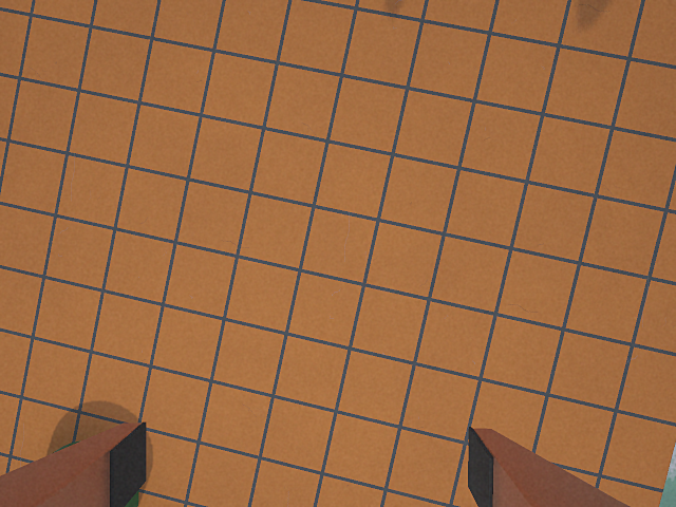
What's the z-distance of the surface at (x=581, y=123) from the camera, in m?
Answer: Around 0.237 metres.
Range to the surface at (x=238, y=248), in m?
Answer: Around 0.253 metres.
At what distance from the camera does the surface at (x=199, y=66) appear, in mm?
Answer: Around 251 millimetres.
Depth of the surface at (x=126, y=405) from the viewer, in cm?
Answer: Around 26.1 centimetres.
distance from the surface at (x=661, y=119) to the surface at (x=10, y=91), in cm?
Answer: Around 37.6 centimetres.
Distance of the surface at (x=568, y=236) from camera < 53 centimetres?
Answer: Yes.
